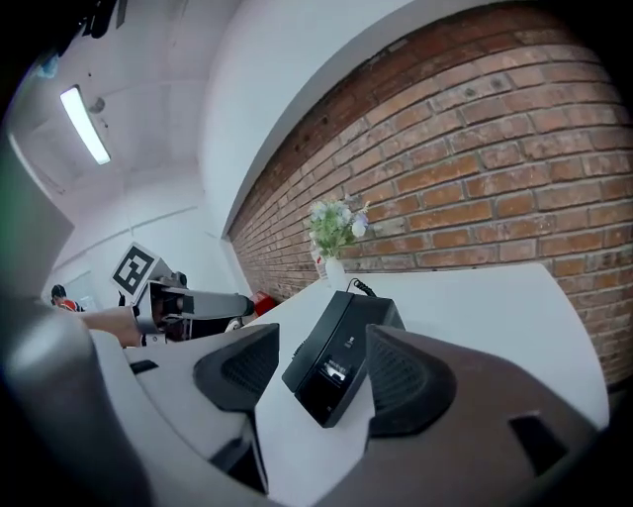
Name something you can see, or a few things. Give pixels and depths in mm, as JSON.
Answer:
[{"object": "telephone", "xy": [345, 351], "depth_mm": 185}]

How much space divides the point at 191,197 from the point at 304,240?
274.1 centimetres

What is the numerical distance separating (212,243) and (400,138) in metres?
2.910

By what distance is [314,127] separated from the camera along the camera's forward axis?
51.6 cm

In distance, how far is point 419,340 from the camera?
0.060m

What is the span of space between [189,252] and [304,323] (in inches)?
108.28

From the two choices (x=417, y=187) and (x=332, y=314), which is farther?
(x=417, y=187)

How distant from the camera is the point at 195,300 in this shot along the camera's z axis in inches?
5.09

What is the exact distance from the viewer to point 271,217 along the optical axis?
3.350 ft

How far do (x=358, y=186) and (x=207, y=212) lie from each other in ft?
9.380

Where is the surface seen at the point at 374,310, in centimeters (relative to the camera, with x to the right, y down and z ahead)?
(8.4, 8.6, 20.7)

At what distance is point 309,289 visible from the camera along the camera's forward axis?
641mm

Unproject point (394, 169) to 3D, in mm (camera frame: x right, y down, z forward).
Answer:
(228, -247, 385)

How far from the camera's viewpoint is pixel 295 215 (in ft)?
2.672

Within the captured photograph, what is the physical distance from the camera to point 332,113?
0.437 metres

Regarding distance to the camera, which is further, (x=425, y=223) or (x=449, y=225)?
(x=425, y=223)

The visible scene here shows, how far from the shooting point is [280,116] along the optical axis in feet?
1.424
